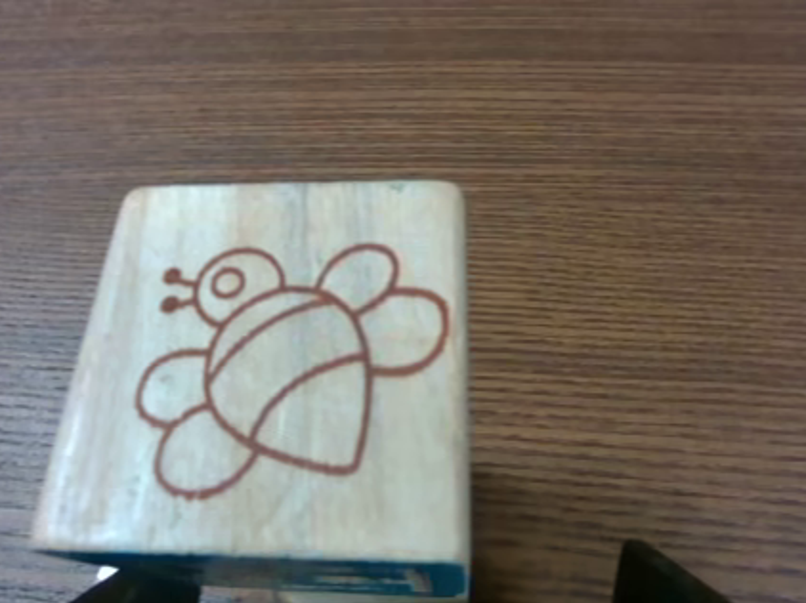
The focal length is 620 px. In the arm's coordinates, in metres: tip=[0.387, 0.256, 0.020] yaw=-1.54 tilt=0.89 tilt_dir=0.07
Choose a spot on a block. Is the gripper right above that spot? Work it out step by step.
Block: at (258, 460)
Where the gripper would land: (407, 568)
Error right in the image ≈ -0.008 m
Error up in the image ≈ 0.001 m
Image right, in the arm's axes = (cos(yaw), sin(yaw)) = (cos(-1.54), sin(-1.54)) = (0.031, -1.000)
Image up, in the arm's axes = (-sin(yaw), cos(yaw)) = (1.000, 0.031)
Move = error right * image right + error up * image up = -0.008 * (0.031, -1.000) + 0.001 * (1.000, 0.031) = (0.001, 0.008) m
New position = tip + move = (0.387, 0.256) + (0.001, 0.008) = (0.388, 0.264) m
Distance to move = sqrt(0.001^2 + 0.008^2) = 0.008 m
Lined up (within 0.02 m)? 0.008 < 0.02, so yes
